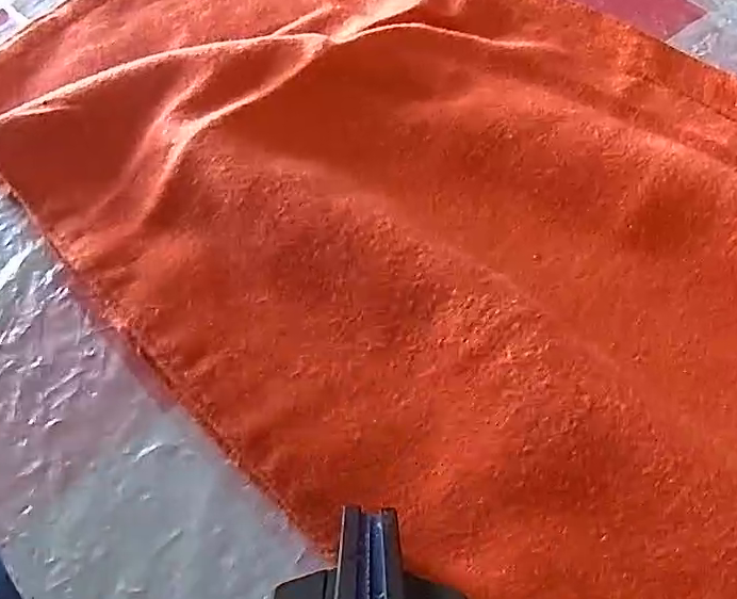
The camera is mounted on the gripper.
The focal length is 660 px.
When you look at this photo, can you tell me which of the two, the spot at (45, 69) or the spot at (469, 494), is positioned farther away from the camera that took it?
The spot at (45, 69)
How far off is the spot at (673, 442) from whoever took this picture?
Around 14.6 cm
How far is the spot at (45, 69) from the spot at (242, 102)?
Around 10.1 cm
